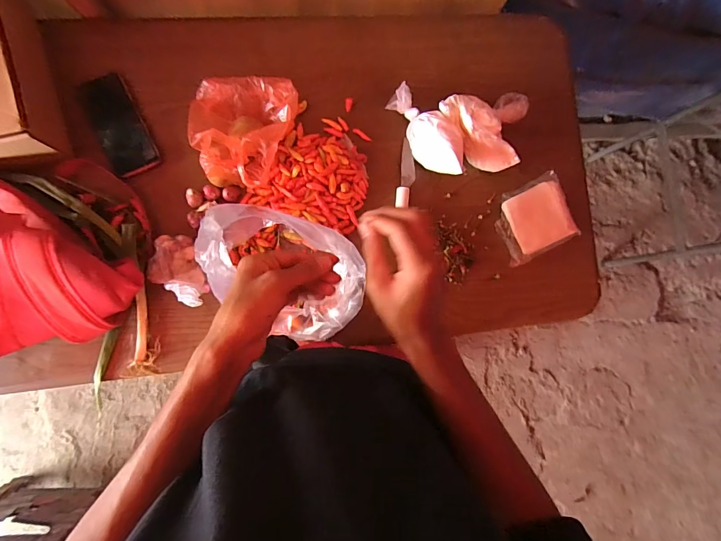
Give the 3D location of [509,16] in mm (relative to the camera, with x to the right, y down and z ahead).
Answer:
(284, -483, 725)

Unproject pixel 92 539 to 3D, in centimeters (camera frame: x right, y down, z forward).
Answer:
(-19.5, 19.6, 27.7)

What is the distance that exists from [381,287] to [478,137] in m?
0.437

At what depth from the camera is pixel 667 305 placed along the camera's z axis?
5.253ft

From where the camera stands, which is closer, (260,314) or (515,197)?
(260,314)

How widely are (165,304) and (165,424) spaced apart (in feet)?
1.285

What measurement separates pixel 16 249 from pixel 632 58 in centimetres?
156.0

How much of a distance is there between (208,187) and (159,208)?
0.296ft

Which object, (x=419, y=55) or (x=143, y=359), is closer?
(x=143, y=359)

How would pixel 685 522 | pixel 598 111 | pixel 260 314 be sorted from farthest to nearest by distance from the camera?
pixel 685 522, pixel 598 111, pixel 260 314

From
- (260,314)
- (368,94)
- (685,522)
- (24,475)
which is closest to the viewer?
(260,314)

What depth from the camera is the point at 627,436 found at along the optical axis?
1545 mm

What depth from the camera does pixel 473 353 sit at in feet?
4.811

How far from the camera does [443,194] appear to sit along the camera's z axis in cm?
70.7

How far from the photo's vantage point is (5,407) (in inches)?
48.22

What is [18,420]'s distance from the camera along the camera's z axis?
1225 mm

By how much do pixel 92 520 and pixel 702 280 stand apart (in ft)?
7.030

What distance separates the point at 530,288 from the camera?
0.708m

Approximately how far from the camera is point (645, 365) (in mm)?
1551

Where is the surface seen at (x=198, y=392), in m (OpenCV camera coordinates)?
(-0.128, 0.096, 0.301)

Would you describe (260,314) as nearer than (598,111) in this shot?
Yes

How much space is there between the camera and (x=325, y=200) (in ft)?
2.150

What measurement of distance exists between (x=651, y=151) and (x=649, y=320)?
70.2cm
